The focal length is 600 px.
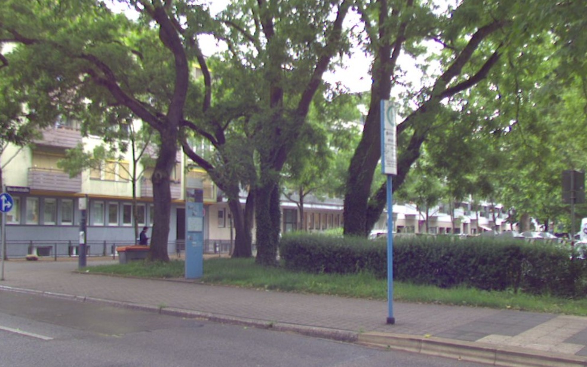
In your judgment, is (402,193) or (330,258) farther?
(402,193)

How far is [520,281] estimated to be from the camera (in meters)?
14.0

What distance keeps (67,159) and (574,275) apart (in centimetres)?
3390

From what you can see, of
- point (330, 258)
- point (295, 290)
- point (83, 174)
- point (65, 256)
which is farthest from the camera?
point (83, 174)

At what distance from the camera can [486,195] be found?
73.6ft

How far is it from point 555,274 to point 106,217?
35071 mm

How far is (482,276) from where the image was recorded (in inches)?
552

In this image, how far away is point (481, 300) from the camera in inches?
440

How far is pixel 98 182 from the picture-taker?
41.0m

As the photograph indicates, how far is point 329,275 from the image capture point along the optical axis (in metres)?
14.4

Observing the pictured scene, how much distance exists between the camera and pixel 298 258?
677 inches

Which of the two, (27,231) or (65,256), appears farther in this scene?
(27,231)

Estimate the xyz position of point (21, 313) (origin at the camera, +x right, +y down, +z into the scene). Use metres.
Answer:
(-5.11, 2.38, 10.83)

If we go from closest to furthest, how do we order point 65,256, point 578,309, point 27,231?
point 578,309, point 65,256, point 27,231

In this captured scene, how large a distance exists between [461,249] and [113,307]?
8072mm

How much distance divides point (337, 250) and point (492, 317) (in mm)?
6771

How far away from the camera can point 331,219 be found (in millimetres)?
67647

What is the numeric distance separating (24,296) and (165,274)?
4256 mm

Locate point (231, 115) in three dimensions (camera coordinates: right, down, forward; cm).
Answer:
(-238, -251, 2277)

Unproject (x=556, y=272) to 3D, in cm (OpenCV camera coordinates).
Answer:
(578, 193, 1345)

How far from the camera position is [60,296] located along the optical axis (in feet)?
44.8

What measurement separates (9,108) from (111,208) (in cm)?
2415

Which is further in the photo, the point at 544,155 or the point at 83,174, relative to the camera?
the point at 83,174
